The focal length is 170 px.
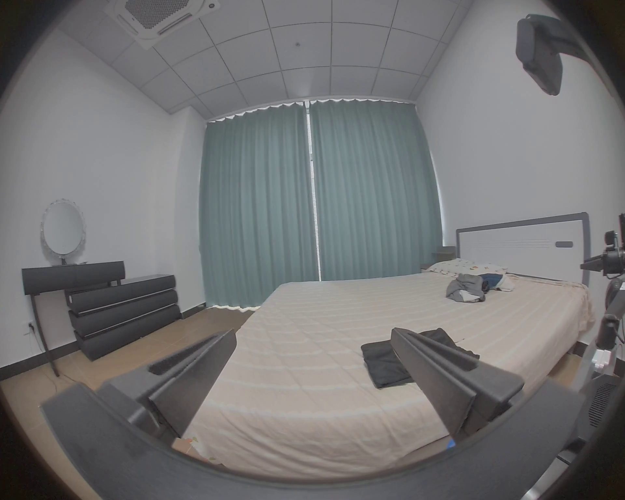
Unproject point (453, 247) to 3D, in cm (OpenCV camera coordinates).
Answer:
(173.1, -2.9, 169.8)

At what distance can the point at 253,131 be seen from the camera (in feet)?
6.782

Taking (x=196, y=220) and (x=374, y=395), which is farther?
(x=196, y=220)

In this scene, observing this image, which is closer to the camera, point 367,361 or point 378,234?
point 367,361

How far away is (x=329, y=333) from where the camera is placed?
62.5 cm

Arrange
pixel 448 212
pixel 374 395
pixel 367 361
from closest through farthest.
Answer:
pixel 374 395
pixel 367 361
pixel 448 212

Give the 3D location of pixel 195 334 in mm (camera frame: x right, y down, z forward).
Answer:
(-1131, 819, 1329)

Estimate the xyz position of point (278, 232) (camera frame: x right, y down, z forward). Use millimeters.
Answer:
(-409, -209, 2053)

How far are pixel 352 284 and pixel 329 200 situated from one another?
1072 millimetres

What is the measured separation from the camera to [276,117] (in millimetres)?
2038

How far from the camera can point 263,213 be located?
6.762 ft

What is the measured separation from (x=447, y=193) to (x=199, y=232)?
3.385 metres

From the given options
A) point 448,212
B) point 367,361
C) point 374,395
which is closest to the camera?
point 374,395

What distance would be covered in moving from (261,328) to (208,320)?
1.498 m

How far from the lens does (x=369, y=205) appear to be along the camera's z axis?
198.4 cm

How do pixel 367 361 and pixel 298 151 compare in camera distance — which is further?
pixel 298 151

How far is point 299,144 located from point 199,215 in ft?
5.652

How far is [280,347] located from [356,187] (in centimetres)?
195.5

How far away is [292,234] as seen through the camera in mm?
2043

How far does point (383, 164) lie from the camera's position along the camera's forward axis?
195.6cm

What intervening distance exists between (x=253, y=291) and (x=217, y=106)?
278.2 cm

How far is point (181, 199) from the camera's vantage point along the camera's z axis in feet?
5.877

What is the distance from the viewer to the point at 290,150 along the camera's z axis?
6.651ft
